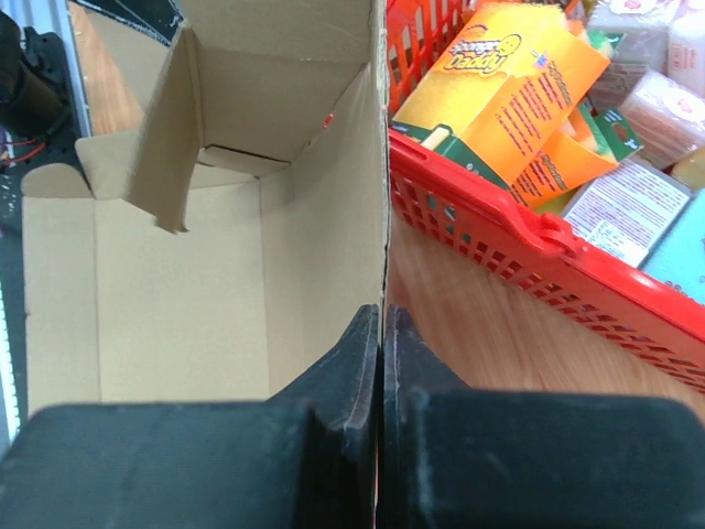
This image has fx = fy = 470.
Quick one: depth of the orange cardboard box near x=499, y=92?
28 cm
